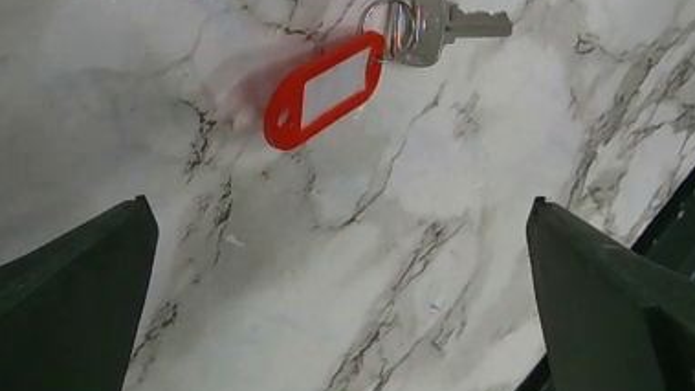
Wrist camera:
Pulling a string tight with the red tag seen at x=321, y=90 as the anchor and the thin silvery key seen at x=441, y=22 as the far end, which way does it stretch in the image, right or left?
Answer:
Right.
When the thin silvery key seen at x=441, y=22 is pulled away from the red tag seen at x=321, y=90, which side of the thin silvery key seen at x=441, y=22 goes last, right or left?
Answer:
Left.
